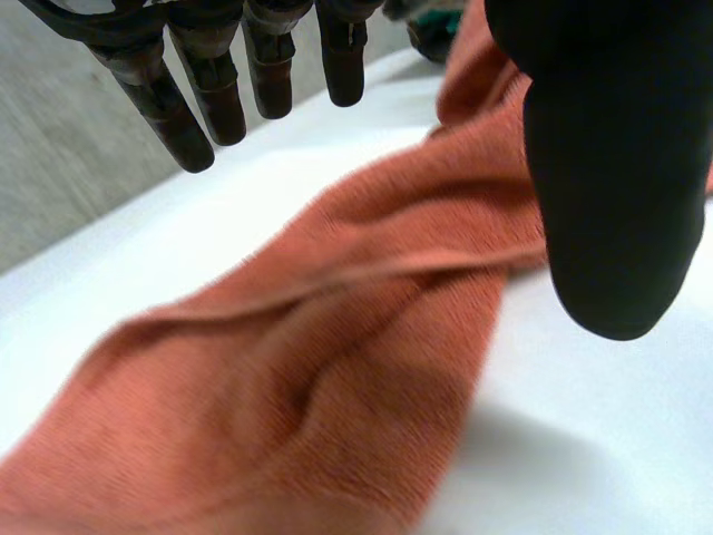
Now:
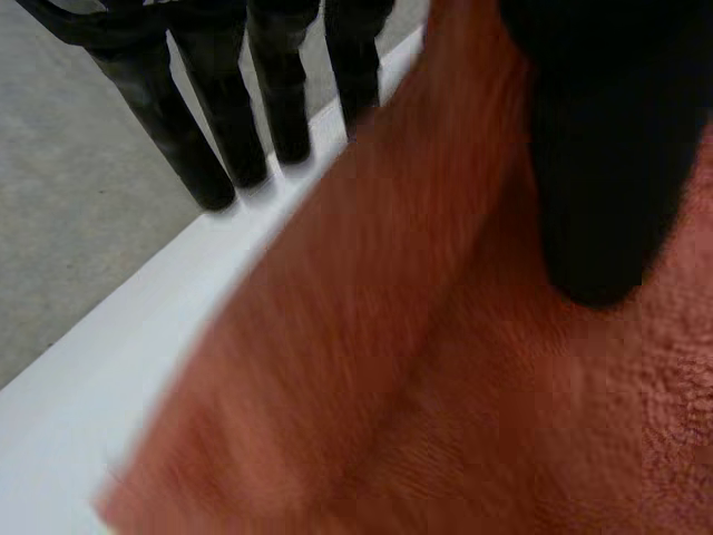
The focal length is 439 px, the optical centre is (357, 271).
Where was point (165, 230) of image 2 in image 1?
[48, 239]
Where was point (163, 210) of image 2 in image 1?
[49, 221]
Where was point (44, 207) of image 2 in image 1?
out of view
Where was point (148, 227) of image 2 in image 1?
[30, 235]
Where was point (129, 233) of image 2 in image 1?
[9, 238]
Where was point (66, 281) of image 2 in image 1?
out of view
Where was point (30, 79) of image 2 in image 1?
out of view
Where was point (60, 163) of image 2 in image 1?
out of view
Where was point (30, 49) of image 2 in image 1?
out of view
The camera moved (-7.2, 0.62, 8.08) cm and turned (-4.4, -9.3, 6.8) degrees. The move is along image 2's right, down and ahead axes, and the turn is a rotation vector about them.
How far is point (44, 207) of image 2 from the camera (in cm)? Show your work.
In image 1: out of view, so can't triangulate
Estimated depth ≈ 43.2 cm
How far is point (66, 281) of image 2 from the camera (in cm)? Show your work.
In image 1: out of view, so can't triangulate
Estimated depth ≈ 45.6 cm
